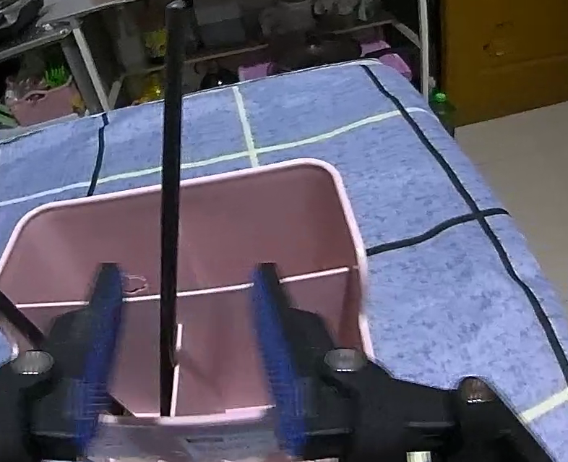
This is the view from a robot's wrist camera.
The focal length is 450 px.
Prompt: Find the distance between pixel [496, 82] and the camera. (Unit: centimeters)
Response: That's 146.0 cm.

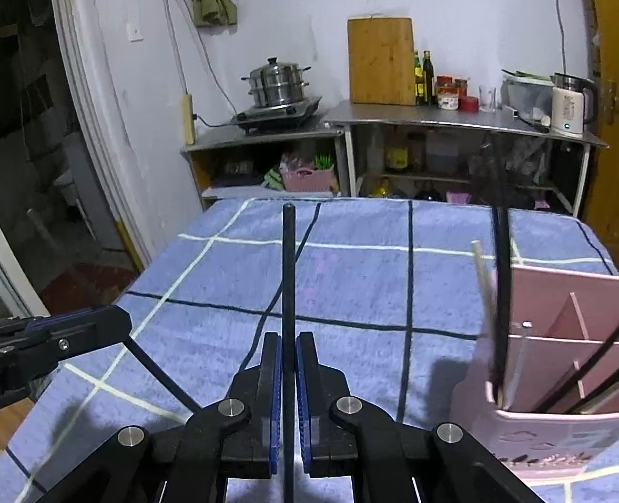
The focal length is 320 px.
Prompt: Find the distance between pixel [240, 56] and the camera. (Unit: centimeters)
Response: That's 147.2 cm.

